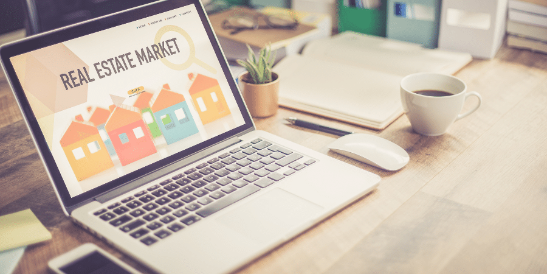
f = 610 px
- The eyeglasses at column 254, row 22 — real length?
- about 14.0 centimetres
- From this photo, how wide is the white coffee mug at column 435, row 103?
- about 10.8 centimetres
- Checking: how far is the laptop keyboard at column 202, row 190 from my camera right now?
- about 70.7 centimetres
